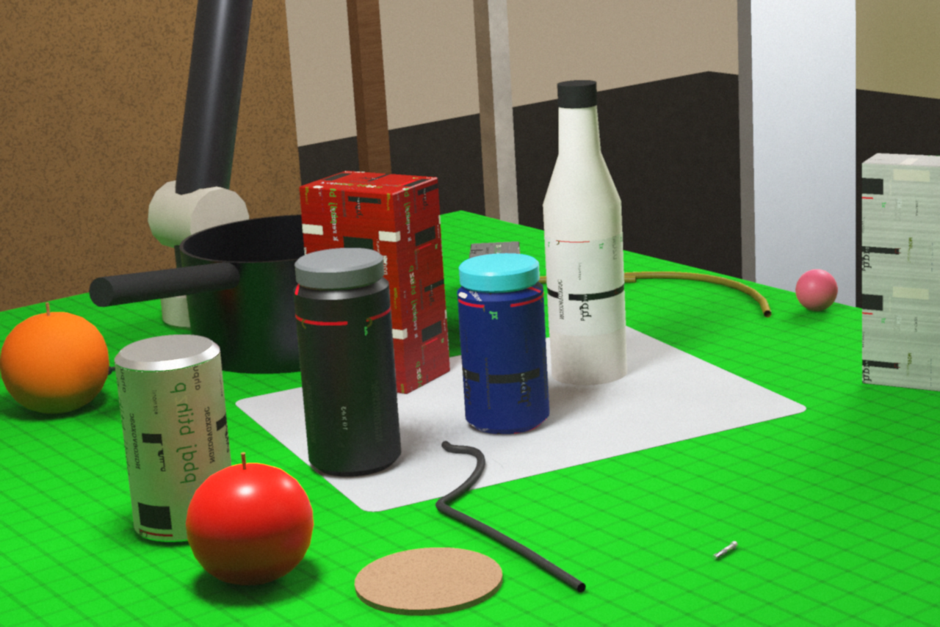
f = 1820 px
The nearer to the camera, of the bolt located at (x=725, y=550) and the ball located at (x=816, y=290), is the bolt.
Comparing how far the can located at (x=170, y=428) and pixel (x=277, y=133) are from the camera, the farther is pixel (x=277, y=133).
The 3D distance between the can located at (x=170, y=428) and the bolt located at (x=725, y=550) comes to 1.1 ft.
